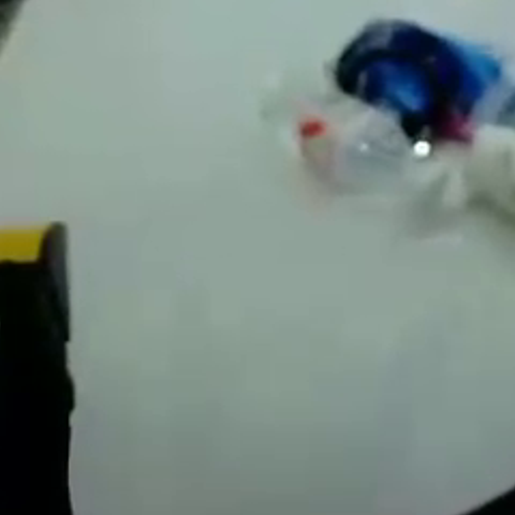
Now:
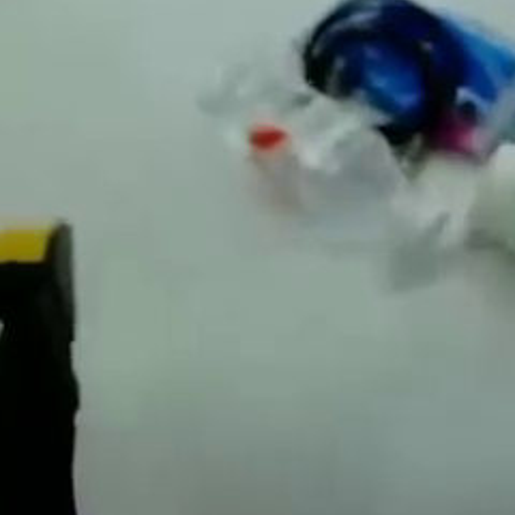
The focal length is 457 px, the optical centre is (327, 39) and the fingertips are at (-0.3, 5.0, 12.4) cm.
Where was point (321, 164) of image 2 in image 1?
[355, 144]
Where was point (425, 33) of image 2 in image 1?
[430, 50]
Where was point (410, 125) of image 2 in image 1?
[420, 120]
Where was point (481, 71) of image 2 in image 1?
[473, 77]
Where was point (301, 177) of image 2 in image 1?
[340, 155]
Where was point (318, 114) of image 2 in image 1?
[350, 109]
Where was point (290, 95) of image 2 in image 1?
[329, 98]
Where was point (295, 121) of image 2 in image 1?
[333, 114]
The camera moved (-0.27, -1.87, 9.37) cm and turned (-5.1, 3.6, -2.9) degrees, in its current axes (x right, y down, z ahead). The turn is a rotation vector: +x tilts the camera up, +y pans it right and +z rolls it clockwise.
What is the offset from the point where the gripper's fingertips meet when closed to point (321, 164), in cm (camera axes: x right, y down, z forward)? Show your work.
Same point in image 1: (355, 144)
Lens distortion: small
With the camera's turn undone = (355, 144) rotated by (5.1, -3.6, 2.9) degrees = (322, 102)
Parallax in y = 102 − 164 = -62 px
Pixels from centre = 102 − 39 = 63 px
Depth = (focal length × move down − pixels from centre × move ahead) ÷ parallax = (457 × (-1.87) − 63 × 9.37) ÷ (-62) = (-854.59 − 590.31) ÷ (-62) = -1444.9 ÷ (-62) = 23.3 cm
Right of the camera ≈ -0.3 cm
Down from the camera ≈ 6.5 cm
From the fingertips = (right, down, depth) − fingertips = (-0.3, 6.5, 23.3) − (-0.3, 5.0, 12.4) = (0.0, 1.5, 10.9) cm
Would the fingertips close on that exact spot? no
